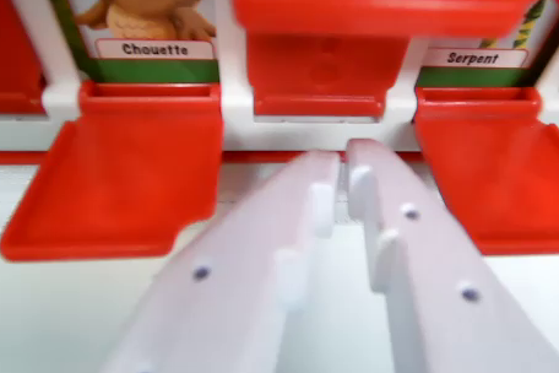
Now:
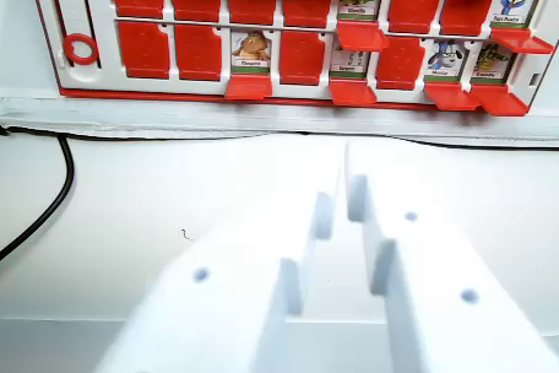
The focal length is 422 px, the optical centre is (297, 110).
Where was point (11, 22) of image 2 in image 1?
out of view
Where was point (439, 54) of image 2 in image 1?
out of view
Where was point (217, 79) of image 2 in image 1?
[38, 113]
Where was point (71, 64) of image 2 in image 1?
out of view
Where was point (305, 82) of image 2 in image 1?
[338, 111]
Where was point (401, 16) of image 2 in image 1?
out of view
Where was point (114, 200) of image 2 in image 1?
out of view
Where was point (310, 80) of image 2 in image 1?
[355, 105]
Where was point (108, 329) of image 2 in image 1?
out of view
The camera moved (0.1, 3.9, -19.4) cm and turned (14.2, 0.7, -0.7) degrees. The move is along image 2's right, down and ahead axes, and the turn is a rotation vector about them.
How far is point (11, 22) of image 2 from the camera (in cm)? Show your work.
In image 1: out of view, so can't triangulate
Estimated depth ≈ 28.6 cm
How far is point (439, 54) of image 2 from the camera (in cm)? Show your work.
In image 1: out of view, so can't triangulate
Estimated depth ≈ 28.0 cm
